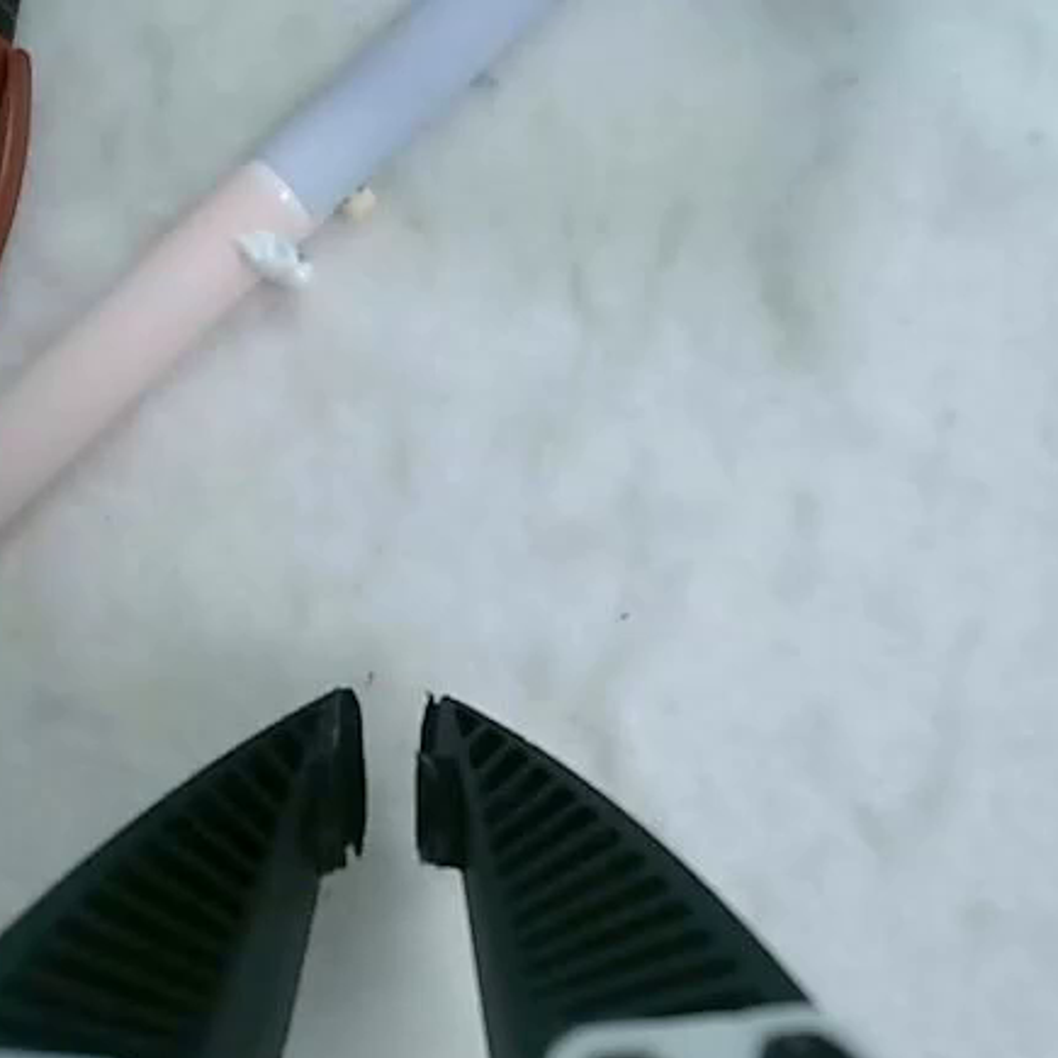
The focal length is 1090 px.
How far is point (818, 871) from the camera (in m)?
0.164
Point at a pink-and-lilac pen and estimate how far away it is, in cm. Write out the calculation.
Pixel: (436, 49)
Edge pixels: (164, 240), (229, 309)
Apparent size = √((229 - 164)² + (309 - 240)²) = 95 px
Real size ≈ 1.3 cm
Depth = focal length · real size / apparent size = 1090 · 1.3 / 95 = 14.9 cm
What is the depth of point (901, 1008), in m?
0.162
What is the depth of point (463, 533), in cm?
16.8
